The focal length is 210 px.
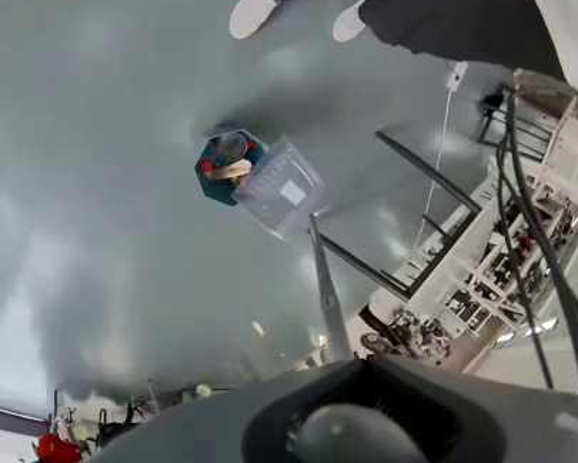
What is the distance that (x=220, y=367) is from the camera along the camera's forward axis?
5.319 feet

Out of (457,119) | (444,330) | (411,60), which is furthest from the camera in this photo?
(444,330)

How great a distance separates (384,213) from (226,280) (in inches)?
46.86

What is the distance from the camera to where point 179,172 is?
82.4cm

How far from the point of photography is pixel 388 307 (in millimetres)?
3761

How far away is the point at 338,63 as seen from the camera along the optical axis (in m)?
0.810

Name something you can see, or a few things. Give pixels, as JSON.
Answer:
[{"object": "rounded grey handle", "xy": [350, 446]}]

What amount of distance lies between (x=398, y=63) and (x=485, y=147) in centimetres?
180.7

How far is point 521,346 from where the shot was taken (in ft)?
7.925

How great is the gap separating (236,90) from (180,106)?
19.8 cm

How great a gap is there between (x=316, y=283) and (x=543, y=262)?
100.62 inches

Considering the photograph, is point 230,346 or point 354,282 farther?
point 354,282

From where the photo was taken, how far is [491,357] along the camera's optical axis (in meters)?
3.386

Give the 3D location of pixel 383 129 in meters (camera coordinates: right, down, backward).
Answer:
(0.497, -0.597, -1.094)

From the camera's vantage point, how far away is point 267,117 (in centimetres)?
85.3

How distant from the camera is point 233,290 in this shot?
4.145 ft

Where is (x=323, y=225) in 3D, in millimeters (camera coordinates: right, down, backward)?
(205, -41, -1310)

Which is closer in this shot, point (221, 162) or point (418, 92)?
point (221, 162)
